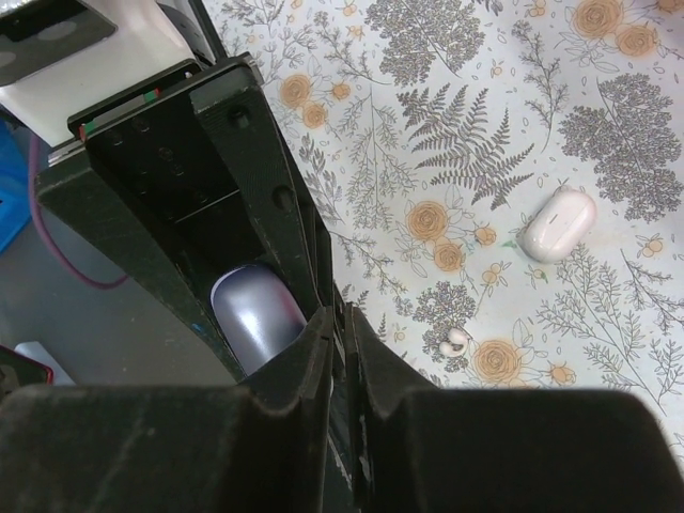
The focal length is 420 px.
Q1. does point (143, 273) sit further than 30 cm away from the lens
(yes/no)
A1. no

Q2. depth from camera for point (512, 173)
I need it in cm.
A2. roughly 39.3 cm

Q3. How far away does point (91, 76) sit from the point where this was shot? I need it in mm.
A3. roughly 136 mm

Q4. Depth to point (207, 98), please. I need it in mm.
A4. roughly 133 mm

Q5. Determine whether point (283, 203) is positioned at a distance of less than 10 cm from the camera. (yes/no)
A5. no

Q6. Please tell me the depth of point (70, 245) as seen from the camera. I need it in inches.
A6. roughly 22.9 in

